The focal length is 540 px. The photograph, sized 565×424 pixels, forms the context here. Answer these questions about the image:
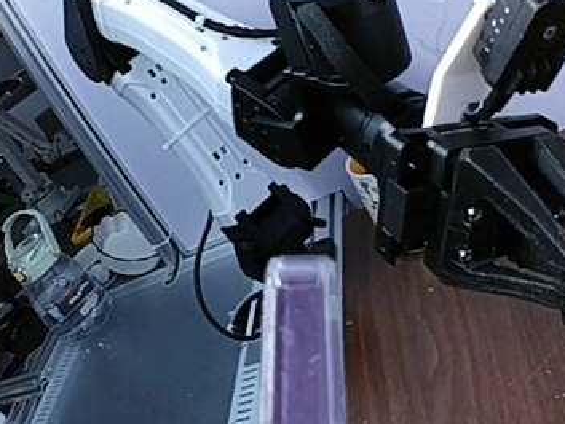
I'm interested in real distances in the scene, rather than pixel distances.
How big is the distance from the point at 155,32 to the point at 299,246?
27.8cm

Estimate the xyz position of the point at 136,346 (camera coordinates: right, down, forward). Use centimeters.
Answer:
(-21.0, 19.2, 74.3)

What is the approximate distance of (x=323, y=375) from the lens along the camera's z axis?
0.223 feet

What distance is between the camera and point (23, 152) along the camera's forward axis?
4.354 ft

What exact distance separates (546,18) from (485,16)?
2.8cm

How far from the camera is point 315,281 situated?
8.1cm

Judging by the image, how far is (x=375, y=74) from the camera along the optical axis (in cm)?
27.6

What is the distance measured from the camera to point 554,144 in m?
0.227

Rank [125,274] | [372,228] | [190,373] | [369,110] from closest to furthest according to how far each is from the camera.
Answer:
1. [369,110]
2. [190,373]
3. [372,228]
4. [125,274]

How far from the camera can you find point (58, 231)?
49.72 inches

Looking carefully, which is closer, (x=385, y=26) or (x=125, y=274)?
(x=385, y=26)

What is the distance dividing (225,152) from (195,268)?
0.303 metres

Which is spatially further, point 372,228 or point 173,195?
point 173,195

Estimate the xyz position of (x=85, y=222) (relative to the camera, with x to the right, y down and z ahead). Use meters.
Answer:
(-0.412, 0.021, 1.084)

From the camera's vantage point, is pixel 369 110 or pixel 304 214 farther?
pixel 304 214

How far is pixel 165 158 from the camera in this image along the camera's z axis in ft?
2.614

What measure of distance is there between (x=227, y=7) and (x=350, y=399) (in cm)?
49.4

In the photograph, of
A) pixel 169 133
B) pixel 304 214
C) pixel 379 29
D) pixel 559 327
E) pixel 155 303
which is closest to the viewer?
pixel 379 29

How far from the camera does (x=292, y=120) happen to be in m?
0.337

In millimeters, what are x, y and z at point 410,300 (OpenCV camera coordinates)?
(135, 93, 554)

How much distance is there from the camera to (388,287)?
58.8cm

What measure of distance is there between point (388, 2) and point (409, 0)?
0.427m

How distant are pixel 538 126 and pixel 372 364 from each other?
33.4 cm
